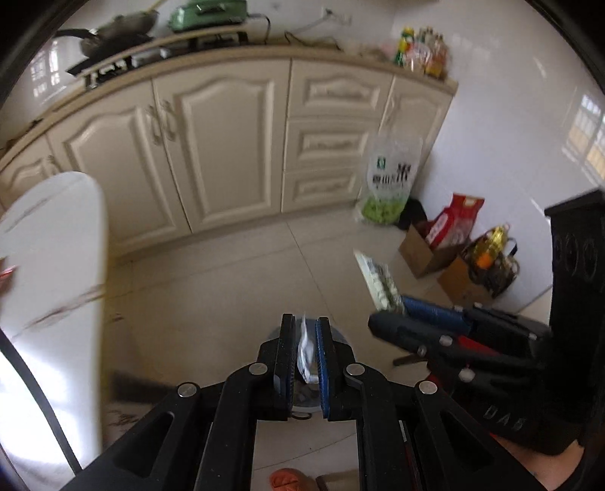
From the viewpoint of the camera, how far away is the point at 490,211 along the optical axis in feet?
2.509

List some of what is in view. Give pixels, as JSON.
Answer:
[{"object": "grey round bin", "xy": [341, 335]}, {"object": "small white wrapper", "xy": [305, 349]}]

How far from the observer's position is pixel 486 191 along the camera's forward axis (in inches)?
29.52

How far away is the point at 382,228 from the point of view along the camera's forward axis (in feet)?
3.715

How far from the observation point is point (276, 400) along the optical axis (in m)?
0.064

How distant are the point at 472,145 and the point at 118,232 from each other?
1491mm

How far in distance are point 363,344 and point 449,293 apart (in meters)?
0.513

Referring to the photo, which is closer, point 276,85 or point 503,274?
point 276,85

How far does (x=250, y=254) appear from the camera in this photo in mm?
945

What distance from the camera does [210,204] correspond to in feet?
2.664

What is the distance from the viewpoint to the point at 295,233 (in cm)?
104.2

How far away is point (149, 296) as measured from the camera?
777 millimetres

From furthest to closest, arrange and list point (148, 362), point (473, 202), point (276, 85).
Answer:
point (473, 202)
point (148, 362)
point (276, 85)

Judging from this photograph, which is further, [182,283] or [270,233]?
[270,233]

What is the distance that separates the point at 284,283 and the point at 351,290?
258 millimetres

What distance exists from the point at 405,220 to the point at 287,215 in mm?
615

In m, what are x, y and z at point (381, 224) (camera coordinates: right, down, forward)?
(0.403, -0.217, 1.145)

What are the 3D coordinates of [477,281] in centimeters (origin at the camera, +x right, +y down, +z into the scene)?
(72.0, 5.9, 78.0)
